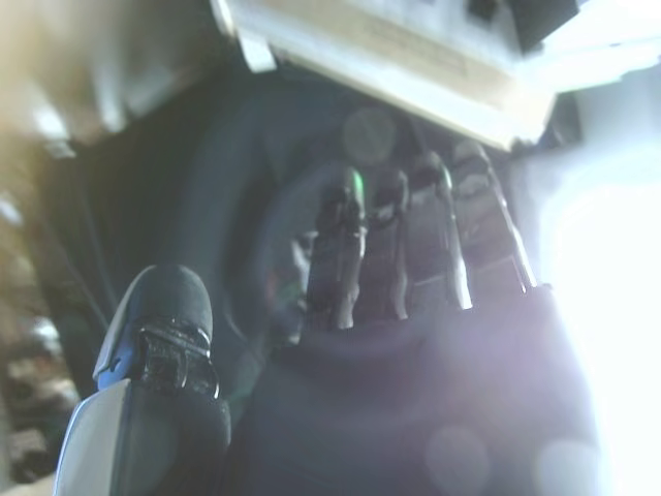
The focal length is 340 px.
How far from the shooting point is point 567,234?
423 mm

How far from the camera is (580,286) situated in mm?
431

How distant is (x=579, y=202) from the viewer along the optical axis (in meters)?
0.392

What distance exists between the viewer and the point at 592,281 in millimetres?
415

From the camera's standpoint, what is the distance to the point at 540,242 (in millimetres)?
465
